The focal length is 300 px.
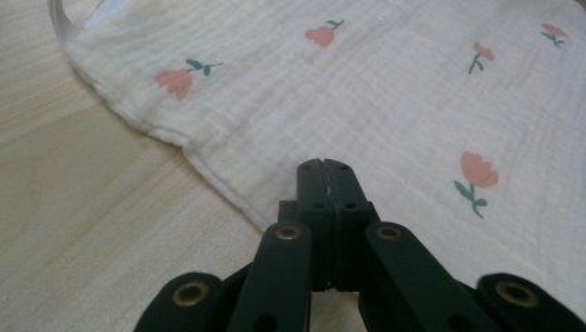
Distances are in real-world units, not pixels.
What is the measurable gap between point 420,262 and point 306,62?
115mm

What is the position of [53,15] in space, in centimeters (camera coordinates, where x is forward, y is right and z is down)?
(13.5, -10.9, -6.8)

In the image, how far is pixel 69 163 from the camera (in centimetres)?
10.5

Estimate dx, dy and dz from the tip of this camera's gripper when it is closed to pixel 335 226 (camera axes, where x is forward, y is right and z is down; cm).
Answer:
(-3.9, 0.1, 0.7)

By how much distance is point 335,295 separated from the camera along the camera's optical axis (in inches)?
3.70

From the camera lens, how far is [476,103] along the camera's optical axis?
15.7cm

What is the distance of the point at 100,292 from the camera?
0.293 feet

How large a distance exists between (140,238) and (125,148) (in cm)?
3.5

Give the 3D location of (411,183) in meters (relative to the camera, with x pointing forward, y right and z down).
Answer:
(0.127, 0.050, 0.007)

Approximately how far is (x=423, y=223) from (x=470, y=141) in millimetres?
54

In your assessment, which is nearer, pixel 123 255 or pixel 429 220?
pixel 123 255

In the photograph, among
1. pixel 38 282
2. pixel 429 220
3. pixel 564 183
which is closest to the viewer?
pixel 38 282

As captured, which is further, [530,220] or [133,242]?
[530,220]

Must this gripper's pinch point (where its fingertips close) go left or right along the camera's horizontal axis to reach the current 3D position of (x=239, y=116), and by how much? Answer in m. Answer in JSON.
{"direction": "left", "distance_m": 0.032}

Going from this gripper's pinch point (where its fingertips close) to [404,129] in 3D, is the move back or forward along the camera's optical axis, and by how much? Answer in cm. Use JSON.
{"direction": "forward", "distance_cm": 2.5}

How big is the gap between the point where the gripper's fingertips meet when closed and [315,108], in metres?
0.04

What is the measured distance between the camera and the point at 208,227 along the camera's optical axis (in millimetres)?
104

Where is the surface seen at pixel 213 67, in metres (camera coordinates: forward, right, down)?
(0.137, -0.037, -0.045)

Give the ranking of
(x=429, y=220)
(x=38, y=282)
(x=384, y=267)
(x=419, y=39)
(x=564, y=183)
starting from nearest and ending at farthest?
(x=384, y=267) → (x=38, y=282) → (x=429, y=220) → (x=564, y=183) → (x=419, y=39)

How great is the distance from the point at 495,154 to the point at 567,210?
1.52 inches

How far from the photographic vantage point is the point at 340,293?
0.09m

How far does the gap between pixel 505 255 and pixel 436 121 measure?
6.5 cm

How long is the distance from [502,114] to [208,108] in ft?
0.49

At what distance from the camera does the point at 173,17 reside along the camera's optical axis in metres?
0.15

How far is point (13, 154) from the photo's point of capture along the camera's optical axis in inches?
4.05

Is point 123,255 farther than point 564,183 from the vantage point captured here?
No

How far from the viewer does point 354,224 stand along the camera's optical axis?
0.07 meters
